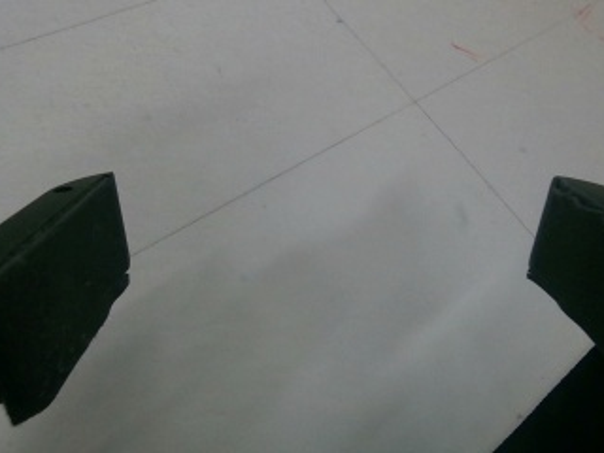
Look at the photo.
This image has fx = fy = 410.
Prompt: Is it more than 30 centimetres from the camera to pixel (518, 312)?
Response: no

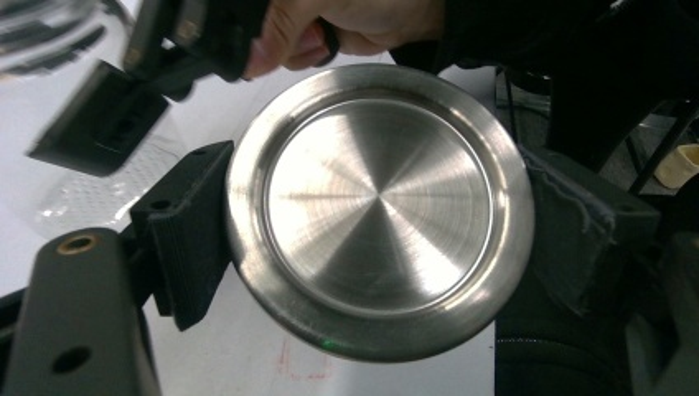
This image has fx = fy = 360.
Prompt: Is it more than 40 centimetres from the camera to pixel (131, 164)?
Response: no

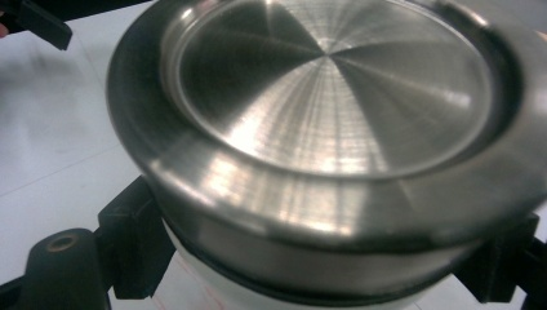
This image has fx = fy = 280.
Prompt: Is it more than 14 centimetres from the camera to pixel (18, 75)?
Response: yes

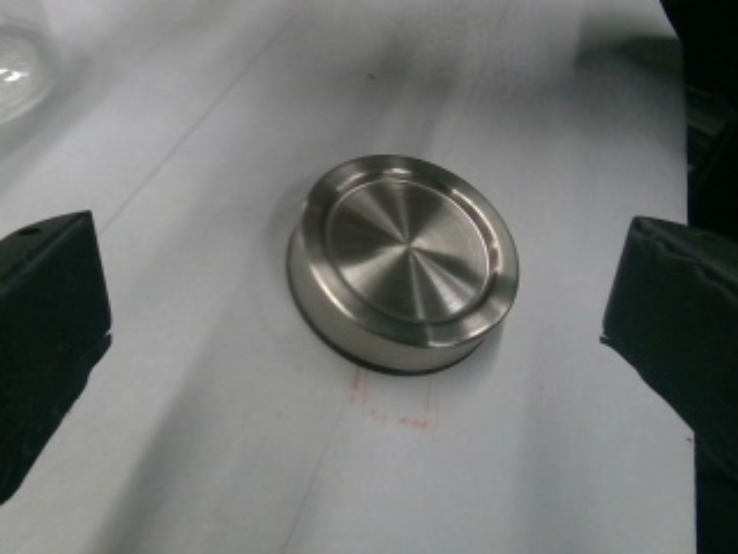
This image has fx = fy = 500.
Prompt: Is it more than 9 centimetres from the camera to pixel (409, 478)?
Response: yes

